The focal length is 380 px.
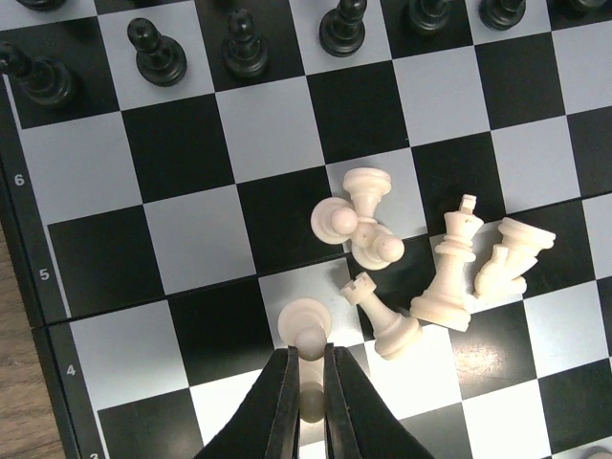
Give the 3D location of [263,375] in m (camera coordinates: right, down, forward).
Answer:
(-0.009, 0.029, 0.076)

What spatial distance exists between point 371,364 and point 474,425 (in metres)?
0.05

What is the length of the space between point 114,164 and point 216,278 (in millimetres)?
51

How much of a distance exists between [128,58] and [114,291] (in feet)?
0.25

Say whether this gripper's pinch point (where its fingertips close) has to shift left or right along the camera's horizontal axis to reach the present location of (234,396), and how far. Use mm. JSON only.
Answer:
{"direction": "left", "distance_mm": 27}

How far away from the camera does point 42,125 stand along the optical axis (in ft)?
0.40

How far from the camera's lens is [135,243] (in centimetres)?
12.5

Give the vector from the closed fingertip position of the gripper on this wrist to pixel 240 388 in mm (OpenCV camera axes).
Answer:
(-25, 20, 36)

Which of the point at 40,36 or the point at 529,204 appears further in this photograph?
the point at 529,204

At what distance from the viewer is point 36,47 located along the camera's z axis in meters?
0.12

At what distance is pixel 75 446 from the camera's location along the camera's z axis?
4.97 inches

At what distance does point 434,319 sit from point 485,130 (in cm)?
7.2

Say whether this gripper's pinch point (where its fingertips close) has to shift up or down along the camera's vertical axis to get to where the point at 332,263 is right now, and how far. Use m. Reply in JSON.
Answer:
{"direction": "up", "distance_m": 0.024}

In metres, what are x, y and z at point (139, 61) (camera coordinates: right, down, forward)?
(-0.054, -0.054, 0.117)

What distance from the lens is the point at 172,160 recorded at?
12.6cm

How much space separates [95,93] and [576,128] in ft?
0.57

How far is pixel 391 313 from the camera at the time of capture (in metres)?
0.12

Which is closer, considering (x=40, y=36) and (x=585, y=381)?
(x=40, y=36)

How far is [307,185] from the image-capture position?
13.1 centimetres

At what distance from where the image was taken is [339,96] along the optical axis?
0.429 feet

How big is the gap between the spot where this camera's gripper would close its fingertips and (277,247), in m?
0.05

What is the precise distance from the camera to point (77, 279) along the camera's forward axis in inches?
4.88

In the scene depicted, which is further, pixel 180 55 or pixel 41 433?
pixel 41 433

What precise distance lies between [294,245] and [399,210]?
40 millimetres

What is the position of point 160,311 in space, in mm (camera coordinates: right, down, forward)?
(-51, 27, 127)
